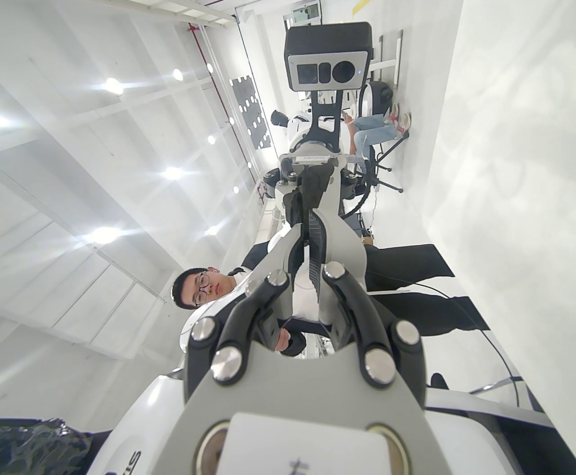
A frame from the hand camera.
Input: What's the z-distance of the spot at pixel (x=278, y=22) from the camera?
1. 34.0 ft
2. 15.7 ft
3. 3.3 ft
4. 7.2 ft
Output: 2. 15.7 ft
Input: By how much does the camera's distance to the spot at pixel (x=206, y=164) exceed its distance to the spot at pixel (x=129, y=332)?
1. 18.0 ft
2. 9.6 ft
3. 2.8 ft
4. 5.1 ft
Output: 4. 5.1 ft
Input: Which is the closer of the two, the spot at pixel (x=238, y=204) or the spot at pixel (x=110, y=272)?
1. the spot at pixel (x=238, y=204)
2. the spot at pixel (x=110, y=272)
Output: 2. the spot at pixel (x=110, y=272)
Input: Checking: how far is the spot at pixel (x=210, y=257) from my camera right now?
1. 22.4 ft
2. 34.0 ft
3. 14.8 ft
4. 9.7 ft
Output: 3. 14.8 ft
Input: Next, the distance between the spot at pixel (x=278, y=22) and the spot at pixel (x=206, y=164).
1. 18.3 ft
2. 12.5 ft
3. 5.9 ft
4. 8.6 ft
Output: 2. 12.5 ft
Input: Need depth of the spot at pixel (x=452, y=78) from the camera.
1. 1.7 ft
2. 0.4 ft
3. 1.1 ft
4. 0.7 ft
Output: 3. 1.1 ft
